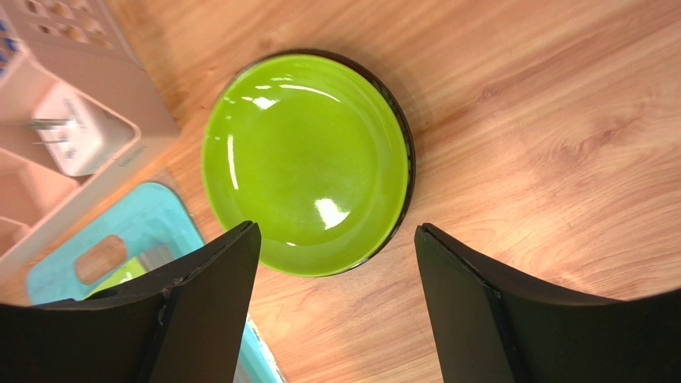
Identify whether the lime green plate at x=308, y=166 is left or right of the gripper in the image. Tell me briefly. The lime green plate? left.
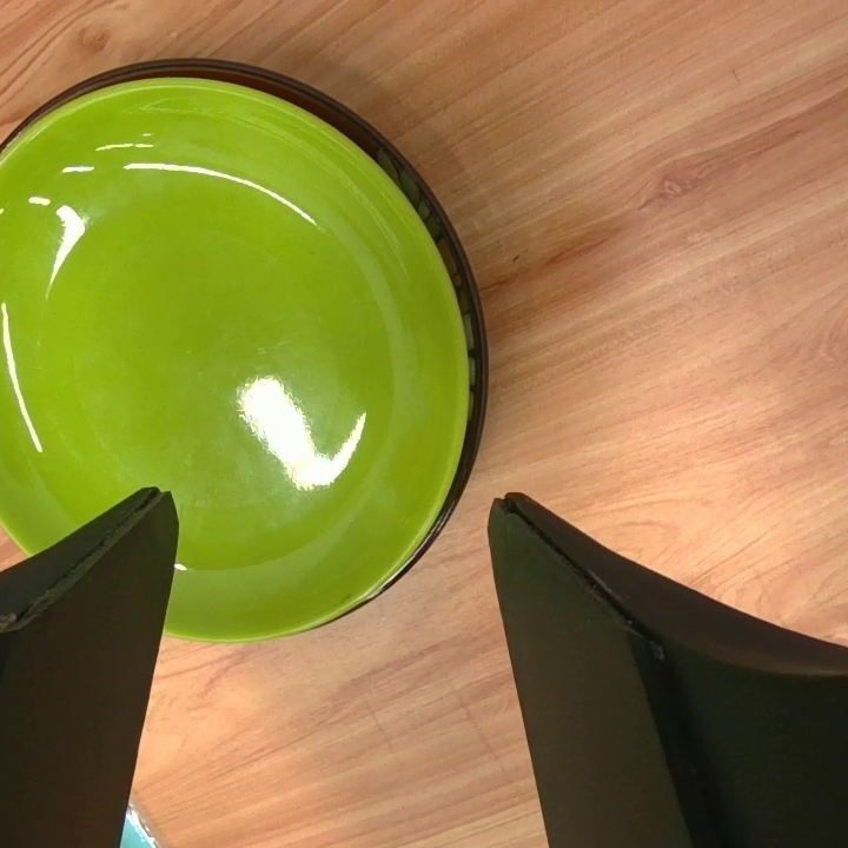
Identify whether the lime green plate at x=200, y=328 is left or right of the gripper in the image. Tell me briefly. The lime green plate? left.
